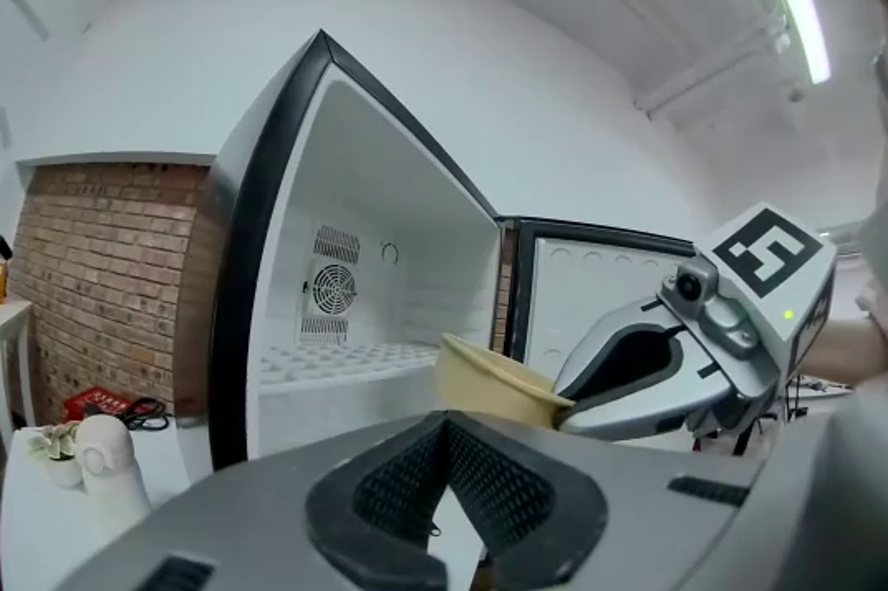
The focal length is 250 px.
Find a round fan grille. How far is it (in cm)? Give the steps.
Pixel: (335, 287)
Edges: (334, 265), (334, 313)
Span in pixels = 313 - 265 = 48 px
True span: about 8.0 cm
Depth = focal length * true span / span in pixels = 250 * 8.0 / 48 = 41.7 cm
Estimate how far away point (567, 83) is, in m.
1.107
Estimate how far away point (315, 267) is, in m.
0.367
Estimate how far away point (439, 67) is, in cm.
86.9
